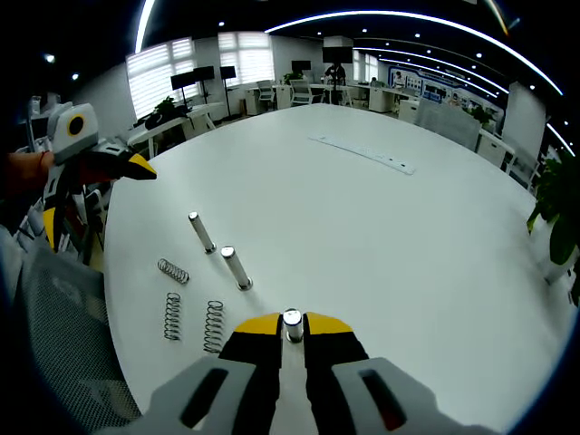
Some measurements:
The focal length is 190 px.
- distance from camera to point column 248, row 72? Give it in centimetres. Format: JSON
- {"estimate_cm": 376}
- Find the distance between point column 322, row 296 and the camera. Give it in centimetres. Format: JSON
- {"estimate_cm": 18}
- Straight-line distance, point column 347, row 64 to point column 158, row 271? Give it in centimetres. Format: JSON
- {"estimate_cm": 708}
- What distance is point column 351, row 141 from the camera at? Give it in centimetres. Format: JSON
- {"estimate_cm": 48}
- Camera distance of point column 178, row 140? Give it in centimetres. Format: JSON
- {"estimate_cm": 256}
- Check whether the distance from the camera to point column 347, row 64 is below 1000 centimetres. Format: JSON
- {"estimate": true}
